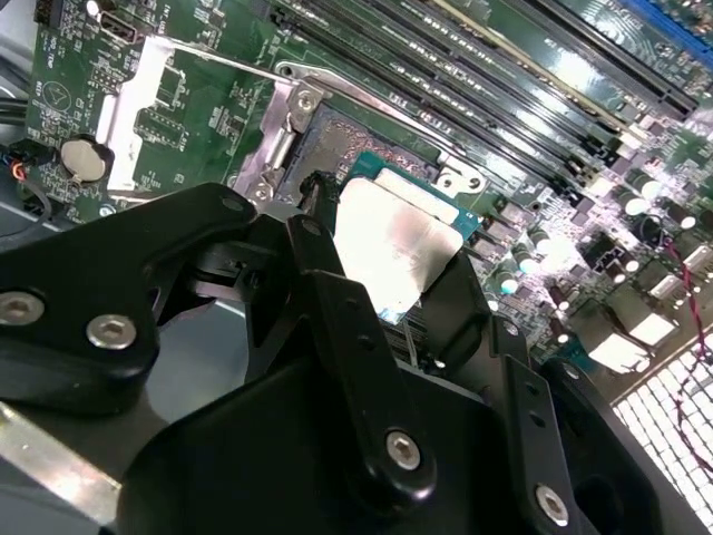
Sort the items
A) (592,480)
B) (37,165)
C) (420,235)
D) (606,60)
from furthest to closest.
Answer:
(37,165) > (606,60) > (420,235) > (592,480)

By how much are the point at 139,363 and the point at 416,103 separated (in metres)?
0.155

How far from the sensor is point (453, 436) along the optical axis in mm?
80

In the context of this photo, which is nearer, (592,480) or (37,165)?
(592,480)

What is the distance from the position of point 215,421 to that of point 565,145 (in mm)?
181

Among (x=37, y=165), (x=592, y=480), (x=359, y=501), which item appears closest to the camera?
(x=359, y=501)

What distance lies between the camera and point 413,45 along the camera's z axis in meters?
0.170

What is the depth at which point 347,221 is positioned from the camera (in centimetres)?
14.6

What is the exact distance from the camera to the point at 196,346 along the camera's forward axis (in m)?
0.209

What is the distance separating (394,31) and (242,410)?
15.4 centimetres

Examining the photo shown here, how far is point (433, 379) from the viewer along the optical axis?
0.094 meters

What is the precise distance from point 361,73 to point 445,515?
161 mm

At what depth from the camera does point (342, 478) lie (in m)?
0.063

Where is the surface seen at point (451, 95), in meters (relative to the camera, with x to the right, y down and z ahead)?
(0.039, -0.069, 0.180)

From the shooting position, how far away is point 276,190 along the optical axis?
20.4 cm

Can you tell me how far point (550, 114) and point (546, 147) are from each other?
1.4 cm

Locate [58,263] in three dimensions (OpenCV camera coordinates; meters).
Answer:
(-0.047, 0.000, 0.070)

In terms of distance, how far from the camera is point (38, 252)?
7.0 cm

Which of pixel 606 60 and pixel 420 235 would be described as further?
pixel 606 60

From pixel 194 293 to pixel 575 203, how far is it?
157 mm

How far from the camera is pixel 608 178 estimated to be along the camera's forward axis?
181mm

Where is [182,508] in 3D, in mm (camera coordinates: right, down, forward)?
(-20, 29, 51)

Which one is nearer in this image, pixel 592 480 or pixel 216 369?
pixel 592 480
